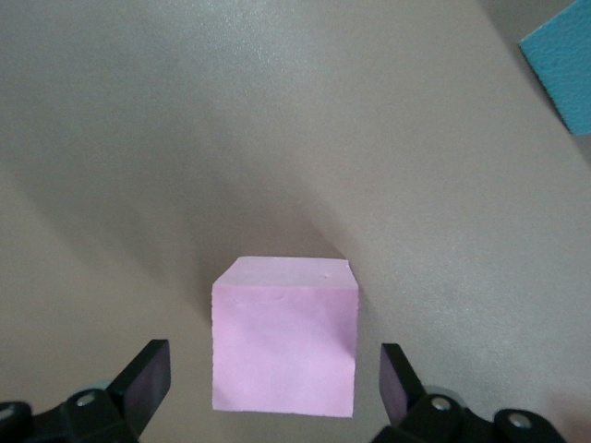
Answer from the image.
Question: Is the blue block at (x=557, y=50) left of the robot's gripper in this frame? Write 1 for yes and 0 for no.
Answer: 0

Question: Does the pink block at (x=283, y=311) appear to the left or to the right of the blue block at (x=557, y=50) in the frame?
Answer: Left.

Question: Assuming the pink block at (x=283, y=311) stays put, should the blue block at (x=557, y=50) be carried down or up in the picture to reach it?
Answer: Down.

